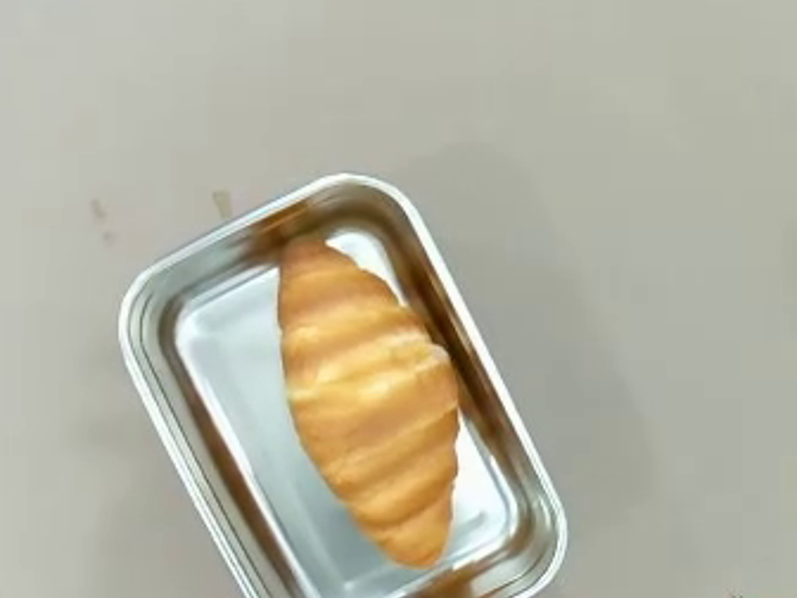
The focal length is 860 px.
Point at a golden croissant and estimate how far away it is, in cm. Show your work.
Pixel: (368, 378)
Opposite edges: (358, 269), (390, 557)
Span in the image = sqrt((390 - 358)**2 + (557 - 269)**2) = 290 px
Actual span ~ 12.1 cm
Distance from the camera = focal length * actual span / span in the image = 860 * 12.1 / 290 = 35.9 cm
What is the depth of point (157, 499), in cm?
36.8
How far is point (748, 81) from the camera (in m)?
0.395
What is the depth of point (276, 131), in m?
0.367
